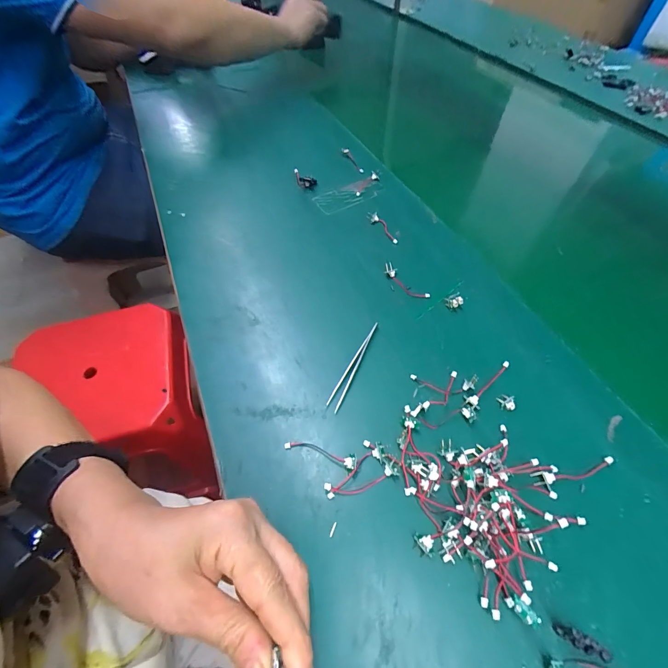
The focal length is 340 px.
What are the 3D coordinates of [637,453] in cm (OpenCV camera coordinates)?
(25.2, 10.0, 27.9)

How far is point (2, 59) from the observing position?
734 mm

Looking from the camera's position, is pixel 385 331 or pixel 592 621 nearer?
pixel 592 621

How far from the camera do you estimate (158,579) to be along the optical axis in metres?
0.177

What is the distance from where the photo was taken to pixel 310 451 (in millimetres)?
279

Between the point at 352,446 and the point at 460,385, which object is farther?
the point at 460,385

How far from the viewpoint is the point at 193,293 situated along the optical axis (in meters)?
0.387

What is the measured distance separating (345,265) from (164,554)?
1.057 feet

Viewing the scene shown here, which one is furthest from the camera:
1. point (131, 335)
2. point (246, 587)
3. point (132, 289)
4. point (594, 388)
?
point (132, 289)

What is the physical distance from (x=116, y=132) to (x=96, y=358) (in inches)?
24.47

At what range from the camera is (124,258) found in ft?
2.899

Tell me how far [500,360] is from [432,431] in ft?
0.344

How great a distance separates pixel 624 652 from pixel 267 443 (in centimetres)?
26.9

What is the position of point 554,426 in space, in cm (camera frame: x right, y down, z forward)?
(19.2, 8.1, 29.2)

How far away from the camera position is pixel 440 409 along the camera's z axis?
0.300 m

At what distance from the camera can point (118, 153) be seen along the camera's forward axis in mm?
871

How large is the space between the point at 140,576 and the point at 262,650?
0.075 metres

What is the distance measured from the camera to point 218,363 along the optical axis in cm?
32.7

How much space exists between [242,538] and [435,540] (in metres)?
0.137

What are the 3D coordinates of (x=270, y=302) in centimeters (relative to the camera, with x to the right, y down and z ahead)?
(-7.2, -3.5, 37.7)

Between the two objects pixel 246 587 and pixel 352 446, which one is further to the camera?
pixel 352 446

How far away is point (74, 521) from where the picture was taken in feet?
0.655

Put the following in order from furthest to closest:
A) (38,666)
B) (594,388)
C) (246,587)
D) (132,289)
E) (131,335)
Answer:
(132,289)
(131,335)
(594,388)
(38,666)
(246,587)
